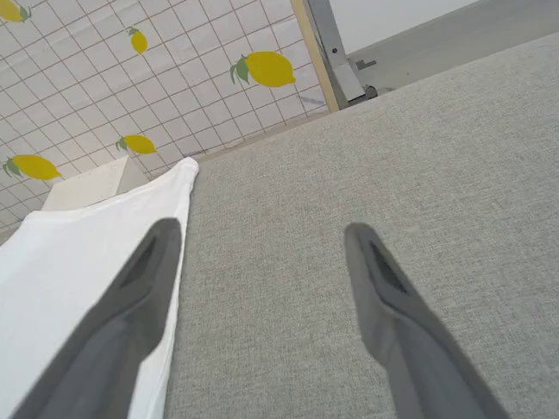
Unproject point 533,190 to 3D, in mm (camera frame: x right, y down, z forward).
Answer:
(135, -10, 234)

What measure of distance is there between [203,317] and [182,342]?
18mm

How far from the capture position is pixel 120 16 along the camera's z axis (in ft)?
2.440

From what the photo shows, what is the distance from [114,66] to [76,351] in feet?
2.801

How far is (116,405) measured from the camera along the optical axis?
6.8cm

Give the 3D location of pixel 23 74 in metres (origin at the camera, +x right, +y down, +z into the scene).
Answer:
(-0.513, -0.271, 0.803)

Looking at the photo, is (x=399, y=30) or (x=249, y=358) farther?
(x=399, y=30)

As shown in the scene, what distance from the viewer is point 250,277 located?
0.866 ft

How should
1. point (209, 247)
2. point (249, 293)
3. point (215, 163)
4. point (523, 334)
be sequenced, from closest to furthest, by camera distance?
point (523, 334) → point (249, 293) → point (209, 247) → point (215, 163)

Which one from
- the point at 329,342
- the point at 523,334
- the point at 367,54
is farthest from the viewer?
the point at 367,54

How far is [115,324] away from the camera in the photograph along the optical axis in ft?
0.239

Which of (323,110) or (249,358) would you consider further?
(323,110)

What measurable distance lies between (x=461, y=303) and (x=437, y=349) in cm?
14.3

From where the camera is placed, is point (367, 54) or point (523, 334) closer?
point (523, 334)

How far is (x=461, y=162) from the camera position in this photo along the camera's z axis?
26.8 centimetres

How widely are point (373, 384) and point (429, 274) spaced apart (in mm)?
63

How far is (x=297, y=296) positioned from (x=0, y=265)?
30.6 centimetres

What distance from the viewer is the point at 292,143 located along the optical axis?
1.187ft

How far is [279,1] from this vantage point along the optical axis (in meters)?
0.747

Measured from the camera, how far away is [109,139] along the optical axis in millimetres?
923

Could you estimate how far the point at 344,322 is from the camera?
0.221 metres

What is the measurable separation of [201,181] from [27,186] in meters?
0.839

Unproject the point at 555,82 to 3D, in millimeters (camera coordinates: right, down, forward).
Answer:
(185, -85, 292)
